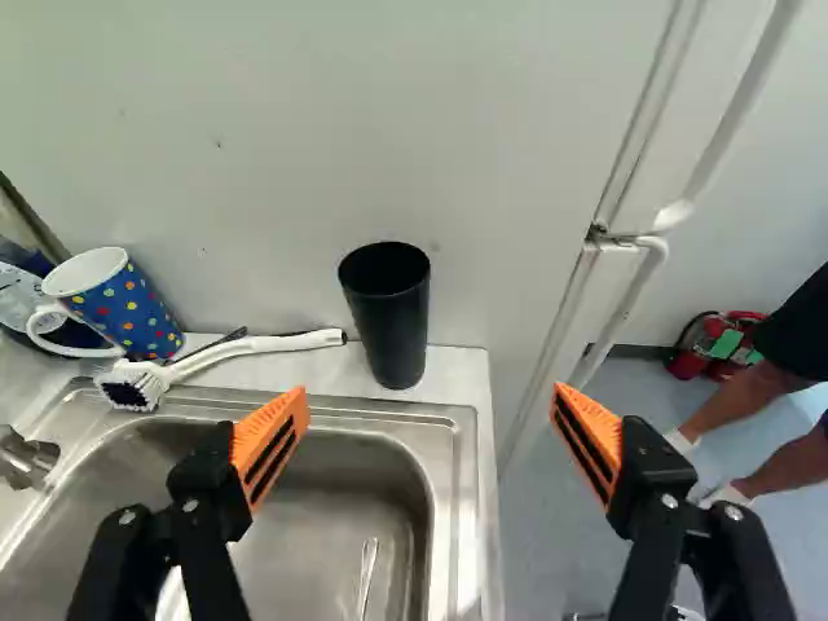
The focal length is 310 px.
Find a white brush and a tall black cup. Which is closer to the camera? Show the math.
White brush: at (246, 349), depth ~ 43.0 cm
Tall black cup: at (388, 317), depth ~ 29.1 cm
Compare the depths: 29.1 < 43.0
Closer: tall black cup
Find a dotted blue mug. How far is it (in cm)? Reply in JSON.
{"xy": [136, 312], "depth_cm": 37.5}
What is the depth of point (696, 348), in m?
1.306
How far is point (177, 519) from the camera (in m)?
0.100
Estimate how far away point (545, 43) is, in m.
0.211
